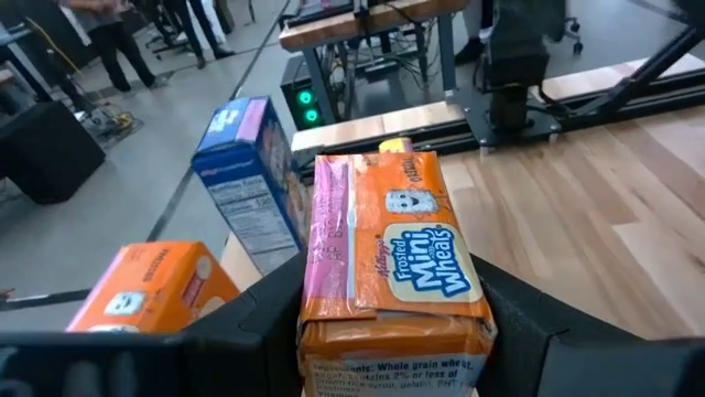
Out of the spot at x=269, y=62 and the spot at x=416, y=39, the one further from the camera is the spot at x=269, y=62.
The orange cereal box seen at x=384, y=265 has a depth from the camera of 0.08 metres.
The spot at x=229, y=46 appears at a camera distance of 4.87 metres.
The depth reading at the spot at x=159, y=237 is 2.11 metres.
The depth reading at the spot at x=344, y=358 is 0.07 metres.
